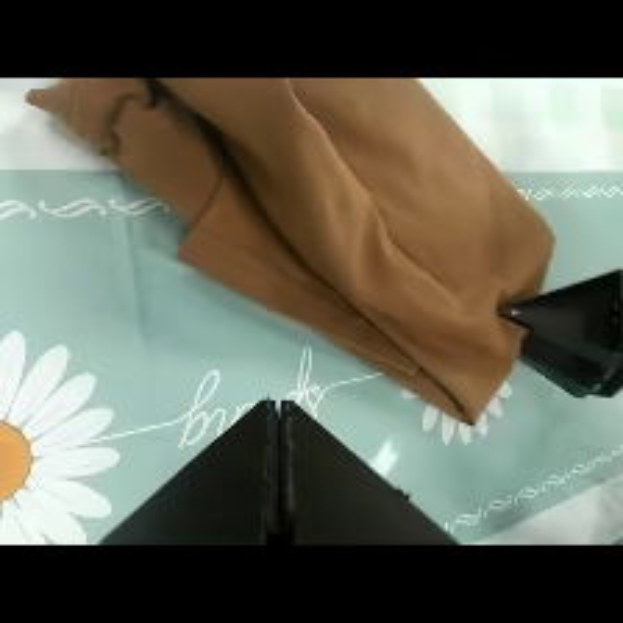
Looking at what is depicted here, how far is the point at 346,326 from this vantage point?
406 millimetres

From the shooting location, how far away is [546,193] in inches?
21.40

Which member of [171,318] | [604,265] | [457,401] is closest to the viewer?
[171,318]

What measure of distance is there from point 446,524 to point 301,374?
156mm

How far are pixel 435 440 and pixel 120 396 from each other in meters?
0.223

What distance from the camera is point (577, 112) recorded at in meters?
0.576

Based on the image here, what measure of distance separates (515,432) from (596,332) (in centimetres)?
11.8

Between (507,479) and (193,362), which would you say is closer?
(193,362)

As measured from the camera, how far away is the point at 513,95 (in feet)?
1.733

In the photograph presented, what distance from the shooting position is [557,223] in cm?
54.9

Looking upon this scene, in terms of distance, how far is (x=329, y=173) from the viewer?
0.335 metres

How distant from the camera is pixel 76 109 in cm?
32.9

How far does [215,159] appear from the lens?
0.352 meters

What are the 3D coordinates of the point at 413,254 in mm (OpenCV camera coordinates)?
(76, -42, 414)

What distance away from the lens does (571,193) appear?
0.563 metres

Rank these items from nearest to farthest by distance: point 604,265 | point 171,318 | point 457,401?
point 171,318 → point 457,401 → point 604,265

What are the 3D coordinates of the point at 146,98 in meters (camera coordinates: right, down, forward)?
(-0.073, -0.113, 0.338)

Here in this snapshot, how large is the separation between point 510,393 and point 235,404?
235 mm

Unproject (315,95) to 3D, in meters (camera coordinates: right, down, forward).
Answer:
(0.014, -0.127, 0.373)

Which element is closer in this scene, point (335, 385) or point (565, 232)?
point (335, 385)

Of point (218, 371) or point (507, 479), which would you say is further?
point (507, 479)

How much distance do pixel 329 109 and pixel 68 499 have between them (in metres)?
0.248

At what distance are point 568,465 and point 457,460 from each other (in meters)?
0.129
